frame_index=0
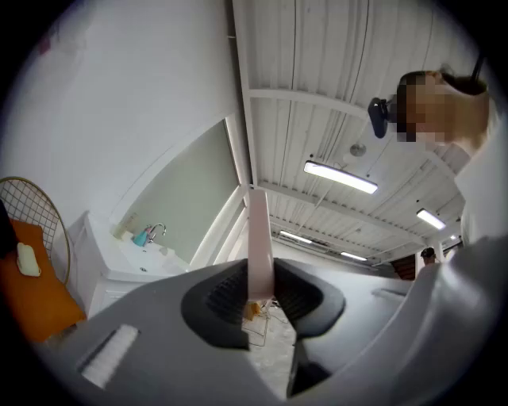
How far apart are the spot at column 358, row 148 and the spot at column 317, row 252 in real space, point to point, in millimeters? 4304 mm
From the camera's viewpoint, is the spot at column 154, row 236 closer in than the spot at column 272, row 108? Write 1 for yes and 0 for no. 1
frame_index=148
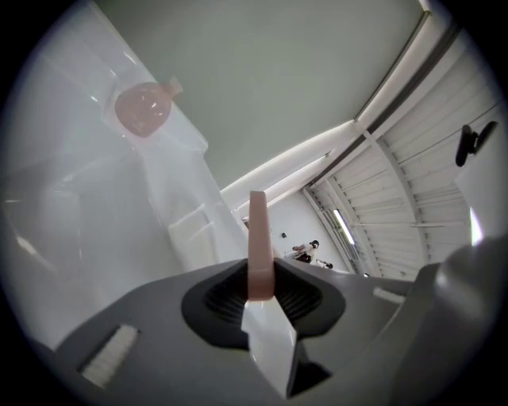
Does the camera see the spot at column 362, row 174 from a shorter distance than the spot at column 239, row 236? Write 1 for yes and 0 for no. 0
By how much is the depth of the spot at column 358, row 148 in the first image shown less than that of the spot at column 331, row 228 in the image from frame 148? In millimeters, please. 2431 mm
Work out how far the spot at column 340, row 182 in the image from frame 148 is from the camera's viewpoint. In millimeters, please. 2553 mm
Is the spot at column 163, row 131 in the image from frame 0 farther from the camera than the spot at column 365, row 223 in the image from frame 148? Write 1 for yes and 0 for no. 0
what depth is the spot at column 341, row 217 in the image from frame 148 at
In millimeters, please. 2735 mm
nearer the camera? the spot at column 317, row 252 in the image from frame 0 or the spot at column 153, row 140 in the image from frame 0 The spot at column 153, row 140 in the image from frame 0
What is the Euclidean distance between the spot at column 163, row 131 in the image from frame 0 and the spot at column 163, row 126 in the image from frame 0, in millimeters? 31 mm
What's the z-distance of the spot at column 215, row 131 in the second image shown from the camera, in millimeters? 469 mm
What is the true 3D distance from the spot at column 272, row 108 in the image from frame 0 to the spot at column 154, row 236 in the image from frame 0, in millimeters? 2047 mm
